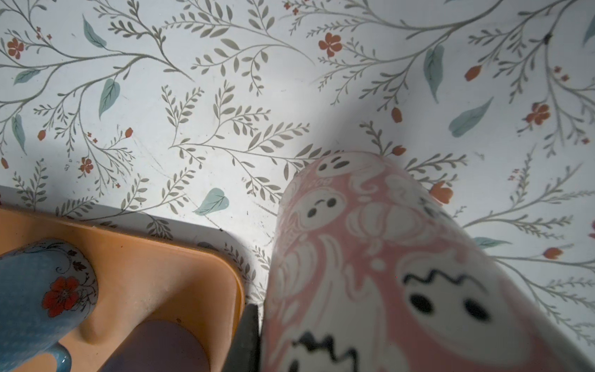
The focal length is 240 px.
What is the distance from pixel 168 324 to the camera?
0.20 meters

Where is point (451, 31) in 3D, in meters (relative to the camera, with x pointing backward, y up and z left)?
(-0.167, 0.095, -0.099)

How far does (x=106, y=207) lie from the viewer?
19.2 cm

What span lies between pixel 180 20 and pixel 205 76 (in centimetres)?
4.2

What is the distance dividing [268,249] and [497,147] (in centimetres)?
17.7

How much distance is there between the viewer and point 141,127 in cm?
18.0

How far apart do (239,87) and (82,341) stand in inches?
10.83

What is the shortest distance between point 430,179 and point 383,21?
108 millimetres

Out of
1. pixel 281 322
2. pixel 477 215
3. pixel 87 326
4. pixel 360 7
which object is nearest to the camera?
pixel 281 322

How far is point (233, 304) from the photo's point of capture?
7.86 inches

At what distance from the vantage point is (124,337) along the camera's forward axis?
20.9cm

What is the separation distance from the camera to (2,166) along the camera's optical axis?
0.613 feet

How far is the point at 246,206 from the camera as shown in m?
0.19

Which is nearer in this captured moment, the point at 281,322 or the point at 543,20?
the point at 281,322

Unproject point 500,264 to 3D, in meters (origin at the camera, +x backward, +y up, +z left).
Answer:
(-0.193, -0.054, -0.146)

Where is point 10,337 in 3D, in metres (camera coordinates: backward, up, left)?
(-0.137, -0.096, 0.193)

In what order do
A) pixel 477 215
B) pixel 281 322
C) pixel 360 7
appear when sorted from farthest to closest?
pixel 477 215
pixel 360 7
pixel 281 322

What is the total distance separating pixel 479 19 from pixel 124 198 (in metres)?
0.29

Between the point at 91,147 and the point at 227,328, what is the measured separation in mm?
188

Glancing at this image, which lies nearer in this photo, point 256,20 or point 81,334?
point 256,20

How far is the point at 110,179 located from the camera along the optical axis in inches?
7.38

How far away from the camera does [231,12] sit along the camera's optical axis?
0.17 meters

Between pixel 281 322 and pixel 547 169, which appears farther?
pixel 547 169
